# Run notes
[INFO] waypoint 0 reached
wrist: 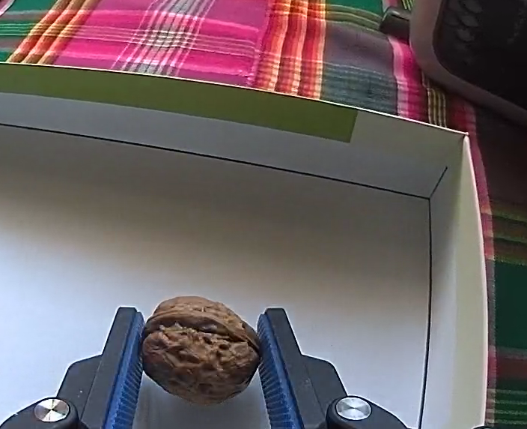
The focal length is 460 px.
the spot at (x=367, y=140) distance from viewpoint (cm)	14.8
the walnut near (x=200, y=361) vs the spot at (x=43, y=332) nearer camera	walnut near (x=200, y=361)
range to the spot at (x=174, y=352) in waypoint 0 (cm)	10.4
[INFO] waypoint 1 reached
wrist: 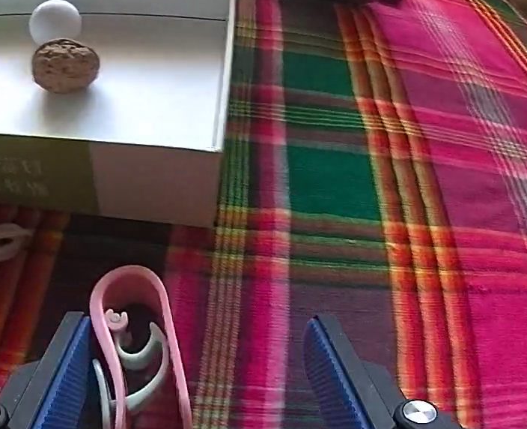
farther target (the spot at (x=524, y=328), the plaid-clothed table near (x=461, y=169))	plaid-clothed table near (x=461, y=169)
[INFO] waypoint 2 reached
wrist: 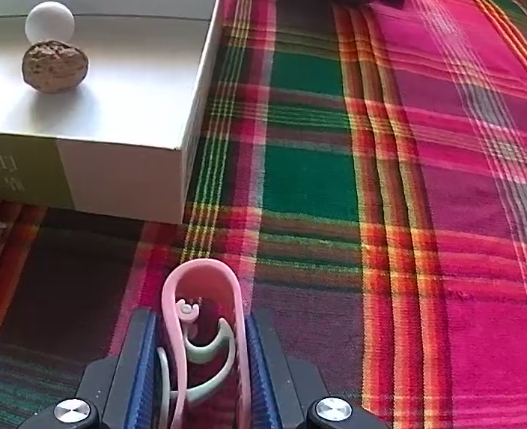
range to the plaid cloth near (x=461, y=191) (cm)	18.2
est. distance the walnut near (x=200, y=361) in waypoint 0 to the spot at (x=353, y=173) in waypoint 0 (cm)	8.7
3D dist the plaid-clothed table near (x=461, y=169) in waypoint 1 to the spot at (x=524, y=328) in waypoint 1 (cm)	7.7
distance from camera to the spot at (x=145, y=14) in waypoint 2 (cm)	23.3
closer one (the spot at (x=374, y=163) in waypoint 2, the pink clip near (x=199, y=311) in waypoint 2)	pink clip near (x=199, y=311) in waypoint 2
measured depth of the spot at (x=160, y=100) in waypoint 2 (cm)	19.1
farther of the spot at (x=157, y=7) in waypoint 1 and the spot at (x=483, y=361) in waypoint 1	spot at (x=157, y=7) in waypoint 1
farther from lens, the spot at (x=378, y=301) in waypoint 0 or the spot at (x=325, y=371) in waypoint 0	spot at (x=378, y=301) in waypoint 0
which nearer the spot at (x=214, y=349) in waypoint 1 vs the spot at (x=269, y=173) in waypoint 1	spot at (x=214, y=349) in waypoint 1
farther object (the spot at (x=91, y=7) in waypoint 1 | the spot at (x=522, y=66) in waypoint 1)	spot at (x=522, y=66) in waypoint 1
